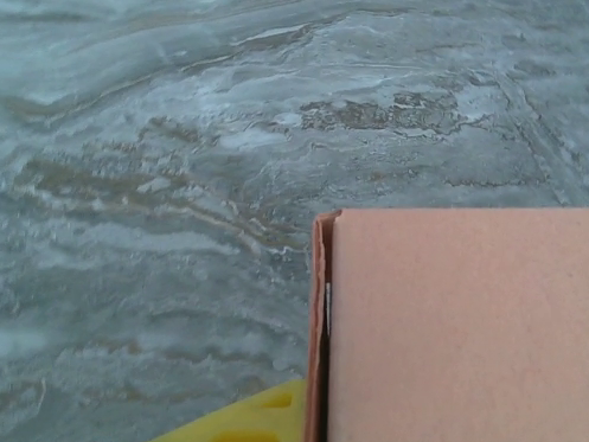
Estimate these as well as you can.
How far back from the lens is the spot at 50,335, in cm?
19.1
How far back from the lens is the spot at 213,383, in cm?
18.8
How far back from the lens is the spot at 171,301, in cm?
20.7
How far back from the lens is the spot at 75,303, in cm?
20.0
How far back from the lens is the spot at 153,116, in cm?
27.4
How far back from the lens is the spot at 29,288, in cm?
20.1
